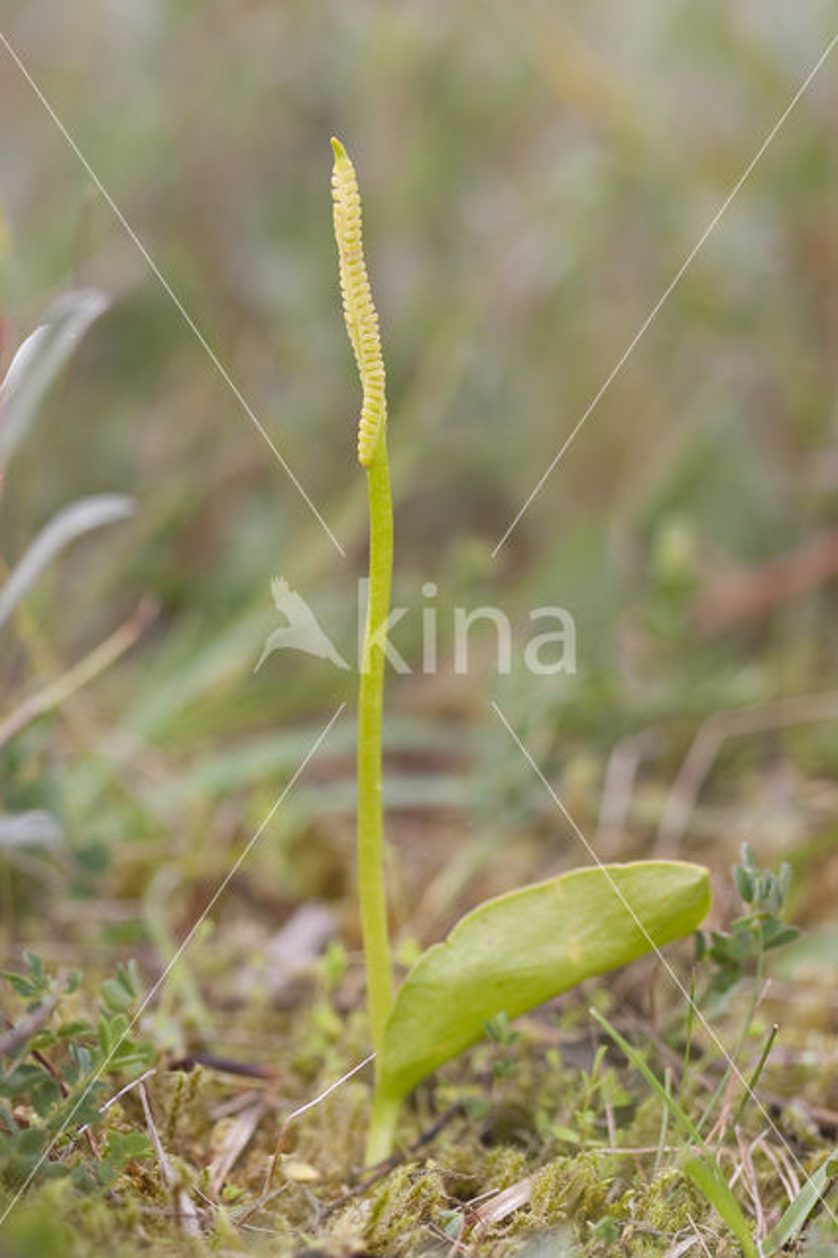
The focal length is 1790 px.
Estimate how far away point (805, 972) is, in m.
0.238
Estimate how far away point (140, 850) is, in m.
0.265
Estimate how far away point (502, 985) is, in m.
0.184
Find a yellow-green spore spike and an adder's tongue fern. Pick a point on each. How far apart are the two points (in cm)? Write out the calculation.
Yellow-green spore spike: pixel (357, 303), depth ≈ 17.2 cm
Adder's tongue fern: pixel (380, 580), depth ≈ 18.0 cm
Gap across the image ≈ 2.7 cm
Depth gap = 18.0 − 17.2 = 0.8 cm
Total distance = √(gap across the image² + depth gap²) = √(2.7² + 0.8²) = 2.8 cm
